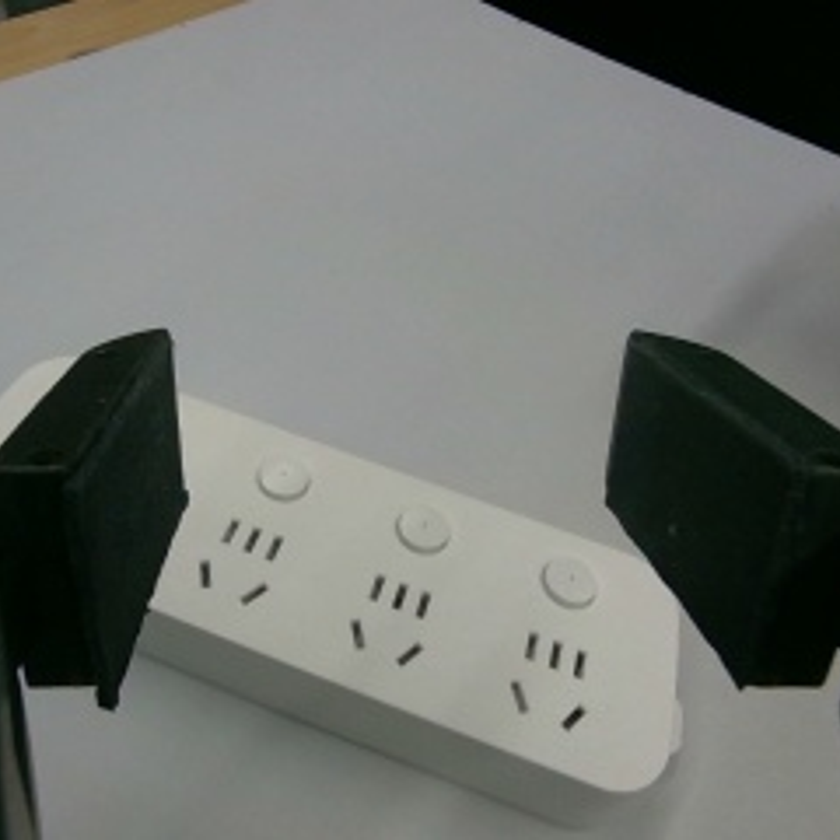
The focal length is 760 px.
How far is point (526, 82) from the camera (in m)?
0.47
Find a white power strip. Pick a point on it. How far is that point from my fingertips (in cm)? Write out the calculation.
Where the fingertips would meet: pixel (376, 387), depth ≈ 10.8 cm
White power strip: pixel (418, 621), depth ≈ 19.5 cm
Ahead = object depth − fingertip depth = 19.5 − 10.8 = 8.7 cm
Right of the fingertips ≈ 1.5 cm
Down from the fingertips ≈ 5.6 cm
Straight-line distance = √(ahead² + right² + down²) = √(8.7² + 1.5² + 5.6²) = 10.5 cm
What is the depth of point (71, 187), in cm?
34.9
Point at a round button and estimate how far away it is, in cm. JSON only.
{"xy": [568, 572], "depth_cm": 20.8}
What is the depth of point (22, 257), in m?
0.31
